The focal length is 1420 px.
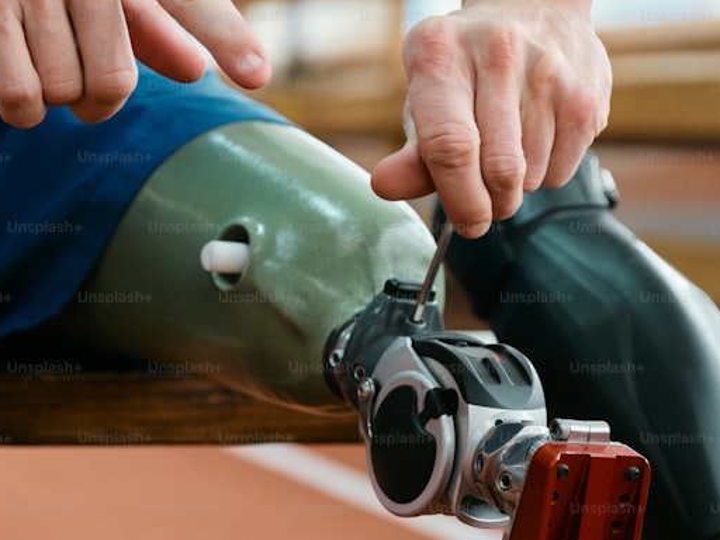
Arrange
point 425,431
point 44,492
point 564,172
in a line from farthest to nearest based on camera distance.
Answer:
point 44,492 > point 564,172 > point 425,431

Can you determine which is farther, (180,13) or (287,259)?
(287,259)

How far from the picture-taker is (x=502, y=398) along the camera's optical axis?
586mm

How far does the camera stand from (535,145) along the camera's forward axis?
2.27 feet

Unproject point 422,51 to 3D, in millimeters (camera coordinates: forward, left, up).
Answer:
(653, -28, 100)

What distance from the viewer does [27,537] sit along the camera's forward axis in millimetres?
2222

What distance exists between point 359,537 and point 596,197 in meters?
1.49

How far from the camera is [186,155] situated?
86 cm

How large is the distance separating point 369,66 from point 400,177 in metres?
5.87

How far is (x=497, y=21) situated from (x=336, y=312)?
6.7 inches

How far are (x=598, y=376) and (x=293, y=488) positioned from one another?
6.43 feet

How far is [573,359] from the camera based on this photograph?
0.78 meters

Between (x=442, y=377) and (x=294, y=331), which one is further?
(x=294, y=331)

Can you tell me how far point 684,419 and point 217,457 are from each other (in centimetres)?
227

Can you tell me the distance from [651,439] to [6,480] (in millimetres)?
2091

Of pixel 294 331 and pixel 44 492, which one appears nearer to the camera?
pixel 294 331

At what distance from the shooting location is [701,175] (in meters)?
7.19

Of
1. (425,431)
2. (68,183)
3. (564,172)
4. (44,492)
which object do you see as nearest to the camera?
(425,431)

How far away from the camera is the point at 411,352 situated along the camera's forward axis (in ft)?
2.07

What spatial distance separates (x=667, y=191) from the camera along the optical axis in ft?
22.6

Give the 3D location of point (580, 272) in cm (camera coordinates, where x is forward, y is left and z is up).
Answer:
(81, -13, 0)

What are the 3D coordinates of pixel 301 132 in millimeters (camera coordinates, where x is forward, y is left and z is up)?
(885, 36, 85)

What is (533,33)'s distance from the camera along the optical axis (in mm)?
723
